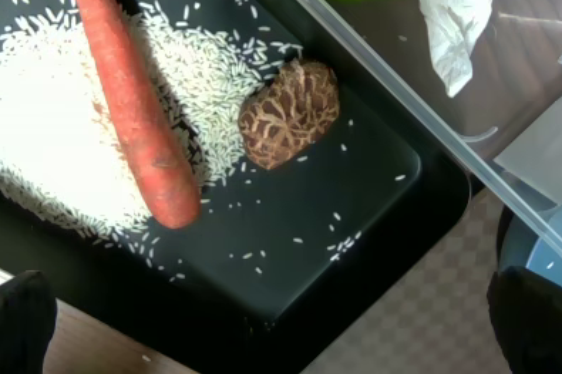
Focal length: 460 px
the carrot at column 161, row 169 or the black tray at column 244, row 323 closer to end-of-arm tool: The carrot.
